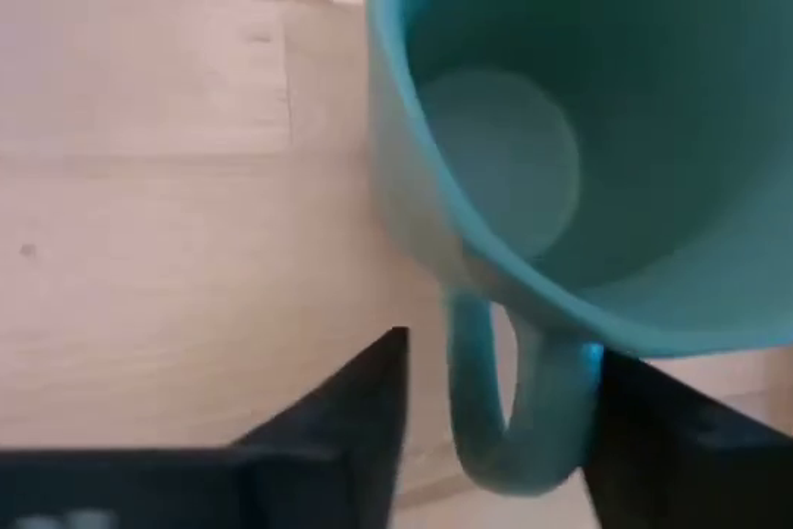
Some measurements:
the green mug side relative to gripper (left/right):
right
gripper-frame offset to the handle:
0.004 metres to the right; 0.004 metres down; 0.032 metres back
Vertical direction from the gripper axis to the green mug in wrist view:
up
